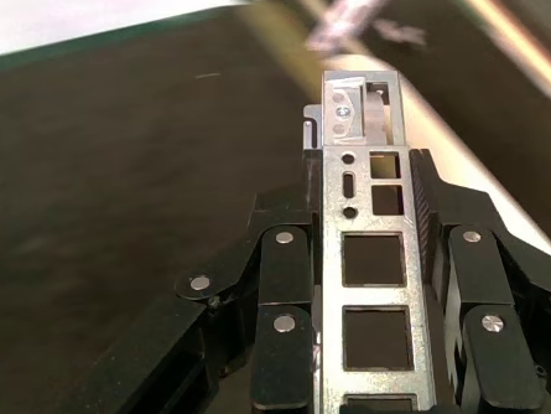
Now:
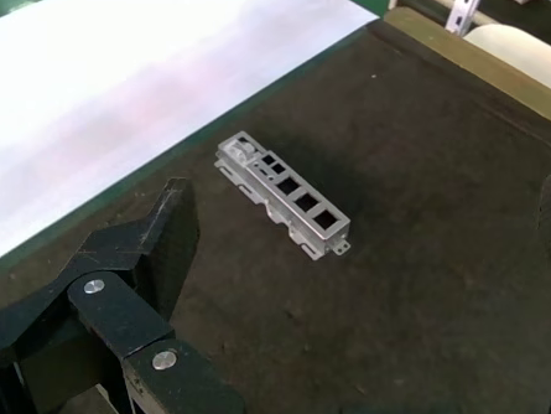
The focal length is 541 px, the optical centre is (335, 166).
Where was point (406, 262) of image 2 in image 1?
hidden
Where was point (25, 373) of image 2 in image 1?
on the gripper
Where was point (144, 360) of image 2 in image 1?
on the gripper
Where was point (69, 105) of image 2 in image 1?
out of view
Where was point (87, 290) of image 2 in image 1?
on the gripper
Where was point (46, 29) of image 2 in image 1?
out of view
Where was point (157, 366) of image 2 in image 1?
on the gripper
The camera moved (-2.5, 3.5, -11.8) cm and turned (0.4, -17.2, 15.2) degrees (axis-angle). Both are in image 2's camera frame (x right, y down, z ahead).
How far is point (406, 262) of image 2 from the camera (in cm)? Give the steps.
Same point in image 1: hidden, so can't triangulate
Estimated depth ≈ 40.7 cm
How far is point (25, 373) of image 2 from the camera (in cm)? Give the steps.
Same point in image 1: it moves with the camera, so can't triangulate
Estimated depth ≈ 9.5 cm
